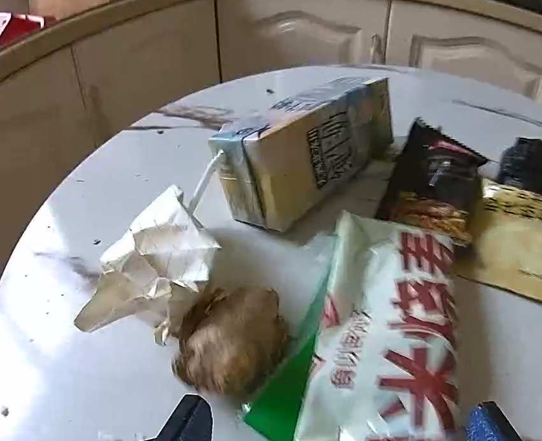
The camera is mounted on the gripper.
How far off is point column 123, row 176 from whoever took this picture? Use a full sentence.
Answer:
From where the picture was taken, point column 123, row 176 is about 26.0 cm away.
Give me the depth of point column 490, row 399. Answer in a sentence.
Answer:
The camera's distance to point column 490, row 399 comes out to 11.7 cm.
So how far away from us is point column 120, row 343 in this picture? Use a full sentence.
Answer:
Seen from the camera, point column 120, row 343 lies at a depth of 15.7 cm.
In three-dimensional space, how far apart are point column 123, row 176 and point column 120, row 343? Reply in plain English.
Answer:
Straight-line distance, point column 123, row 176 to point column 120, row 343: 13.6 cm.
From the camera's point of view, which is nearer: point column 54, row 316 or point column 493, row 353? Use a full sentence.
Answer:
Between point column 493, row 353 and point column 54, row 316, the nearer to the camera turns out to be point column 493, row 353.
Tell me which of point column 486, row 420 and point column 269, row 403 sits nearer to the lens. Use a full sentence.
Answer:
Of point column 486, row 420 and point column 269, row 403, nearest the camera position is point column 486, row 420.
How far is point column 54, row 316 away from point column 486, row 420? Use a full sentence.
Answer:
Point column 54, row 316 and point column 486, row 420 are 18.6 cm apart.
